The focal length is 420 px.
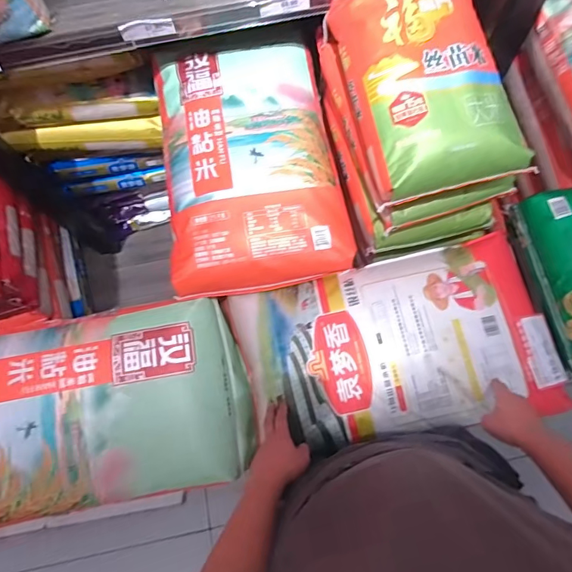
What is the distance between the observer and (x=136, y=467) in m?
0.784

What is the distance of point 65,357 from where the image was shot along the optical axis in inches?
32.26

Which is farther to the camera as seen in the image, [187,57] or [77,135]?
[77,135]

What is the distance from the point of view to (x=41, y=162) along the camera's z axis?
1217mm

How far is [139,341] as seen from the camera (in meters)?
0.826

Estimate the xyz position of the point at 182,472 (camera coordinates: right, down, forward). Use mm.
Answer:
(-191, 345, 793)

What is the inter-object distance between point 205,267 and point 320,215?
0.253 metres

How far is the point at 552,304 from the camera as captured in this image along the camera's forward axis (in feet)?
2.724

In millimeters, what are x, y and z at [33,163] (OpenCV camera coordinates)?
(-707, -344, 1188)

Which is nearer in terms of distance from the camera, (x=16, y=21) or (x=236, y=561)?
(x=236, y=561)

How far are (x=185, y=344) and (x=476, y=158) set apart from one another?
2.132 ft

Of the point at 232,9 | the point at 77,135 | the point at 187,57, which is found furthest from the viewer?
the point at 77,135

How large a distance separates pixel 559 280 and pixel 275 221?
0.581m

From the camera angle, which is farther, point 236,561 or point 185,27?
point 185,27

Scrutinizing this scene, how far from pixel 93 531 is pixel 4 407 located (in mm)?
986

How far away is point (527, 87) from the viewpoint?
1.021 meters

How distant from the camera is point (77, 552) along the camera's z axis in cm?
148.8

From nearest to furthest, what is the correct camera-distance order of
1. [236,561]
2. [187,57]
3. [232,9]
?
[236,561], [232,9], [187,57]

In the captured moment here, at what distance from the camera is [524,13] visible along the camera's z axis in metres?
0.917

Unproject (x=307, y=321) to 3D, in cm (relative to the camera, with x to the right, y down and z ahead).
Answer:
(4.2, 6.9, 81.7)

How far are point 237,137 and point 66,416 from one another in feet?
2.061

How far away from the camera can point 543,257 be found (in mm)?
842

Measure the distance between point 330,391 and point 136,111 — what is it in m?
0.854
